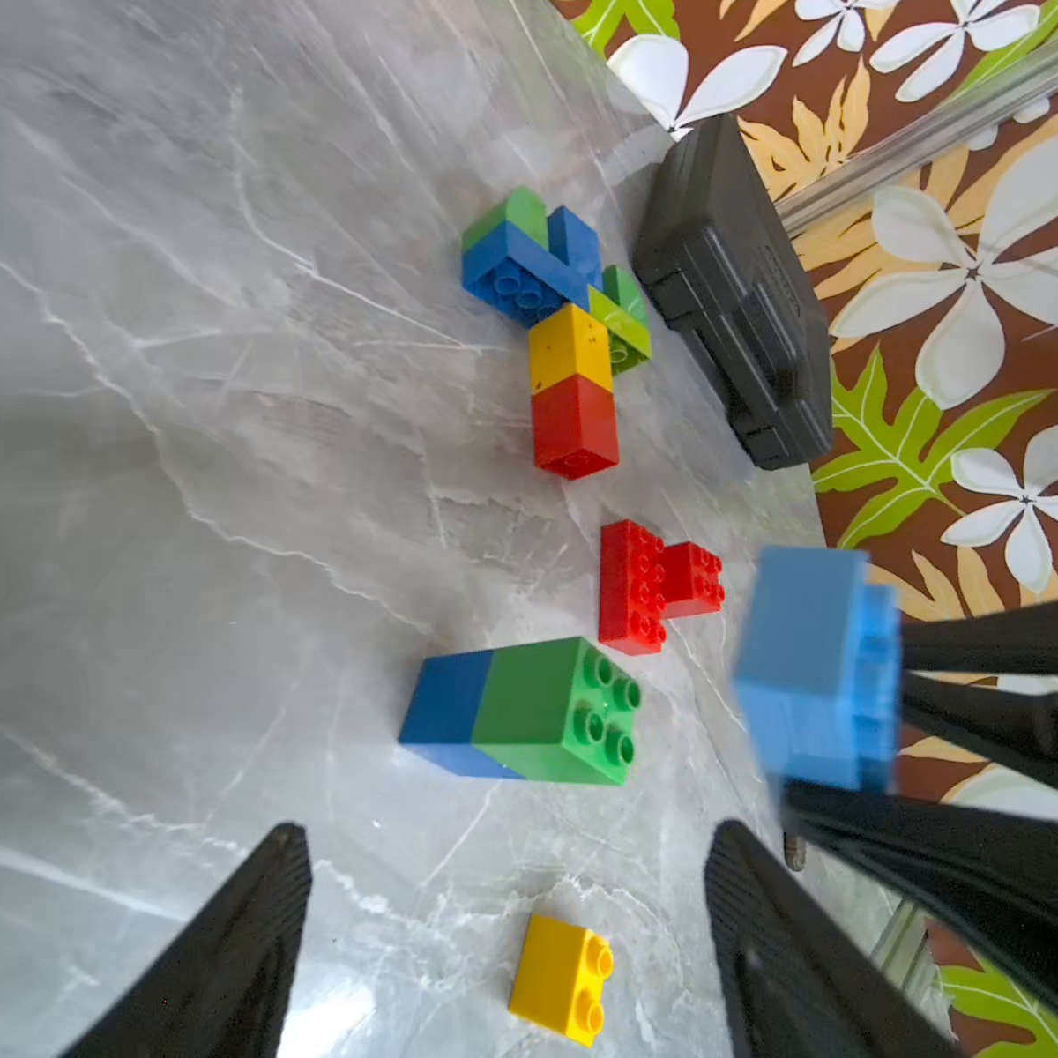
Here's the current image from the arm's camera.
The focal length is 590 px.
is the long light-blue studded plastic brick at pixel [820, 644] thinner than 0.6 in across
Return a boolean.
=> false
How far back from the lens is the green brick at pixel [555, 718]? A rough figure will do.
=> 7 in
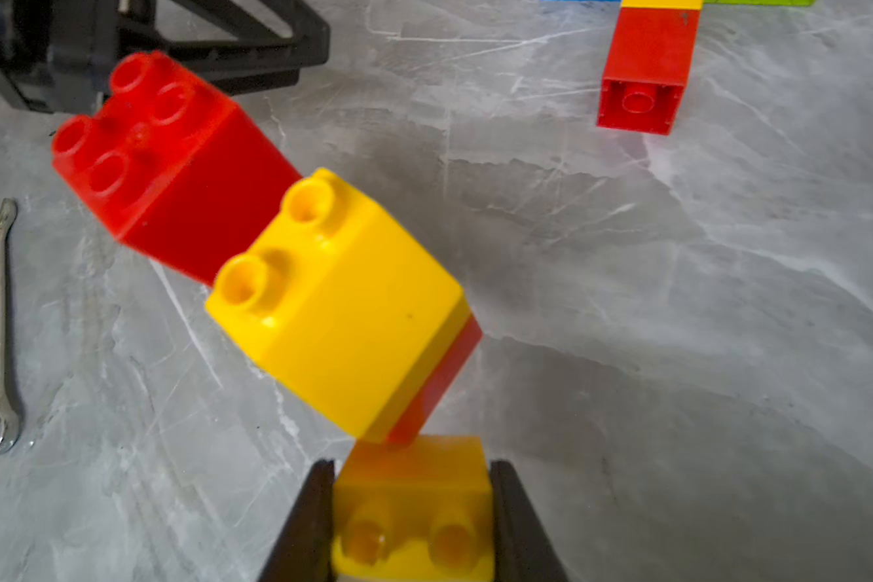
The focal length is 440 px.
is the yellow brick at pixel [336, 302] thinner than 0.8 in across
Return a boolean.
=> false
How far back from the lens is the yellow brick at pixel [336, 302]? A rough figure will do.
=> 3 in
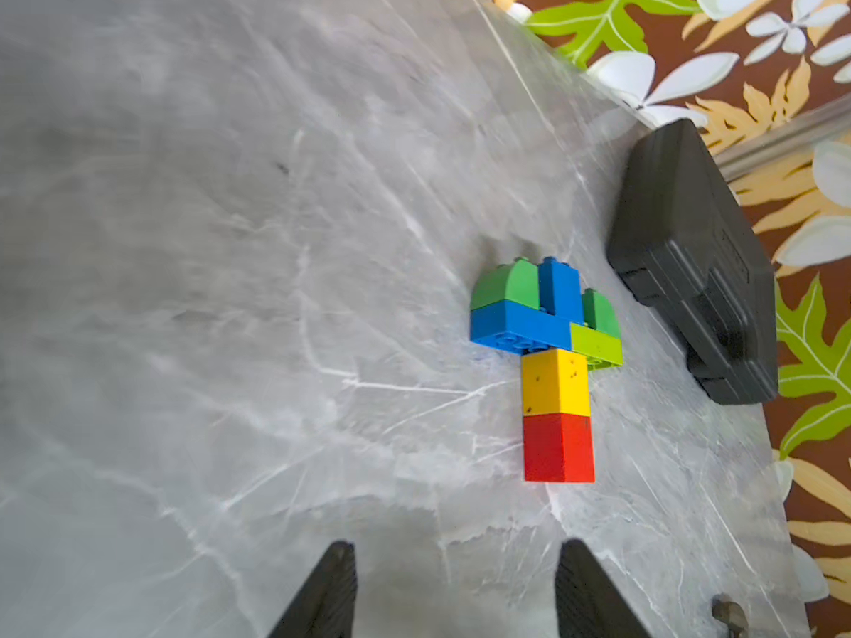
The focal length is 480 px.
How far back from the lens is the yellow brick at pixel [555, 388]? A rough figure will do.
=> 12 in
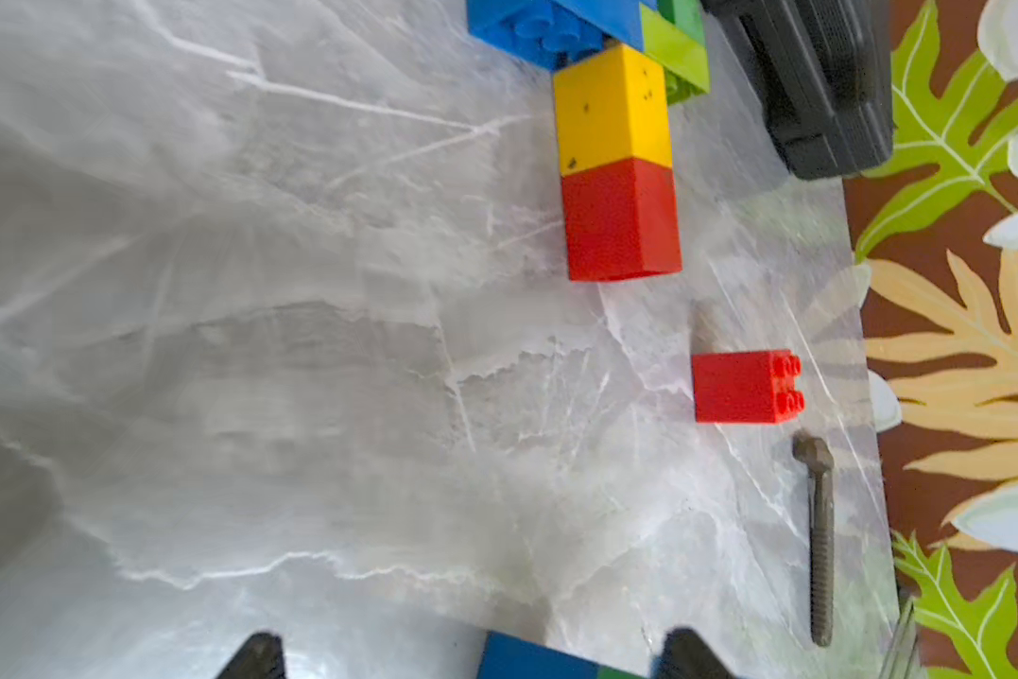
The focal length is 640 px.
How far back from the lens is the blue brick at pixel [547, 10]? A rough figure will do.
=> 8 in
